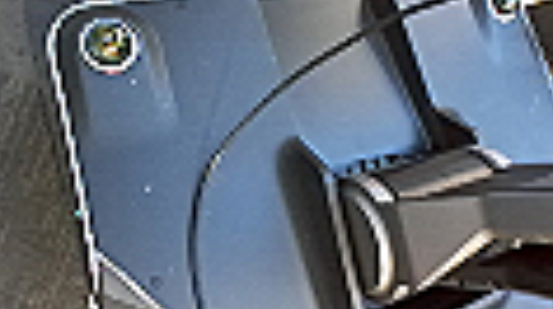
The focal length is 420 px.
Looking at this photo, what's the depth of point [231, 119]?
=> From the lens, point [231, 119] is about 0.442 metres away.
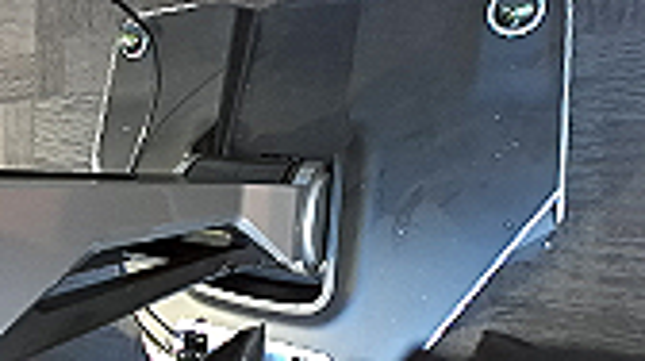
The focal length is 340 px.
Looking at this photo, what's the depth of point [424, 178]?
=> From the lens, point [424, 178] is about 0.377 metres away.
